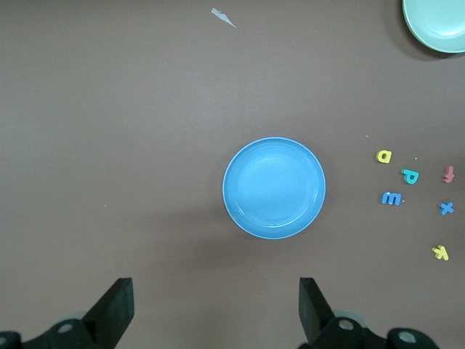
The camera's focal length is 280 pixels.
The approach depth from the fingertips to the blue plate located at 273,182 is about 39.3cm.
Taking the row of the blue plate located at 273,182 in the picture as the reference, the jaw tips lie below it.
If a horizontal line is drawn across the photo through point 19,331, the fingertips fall above it.
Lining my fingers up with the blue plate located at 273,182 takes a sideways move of 8.6cm right.
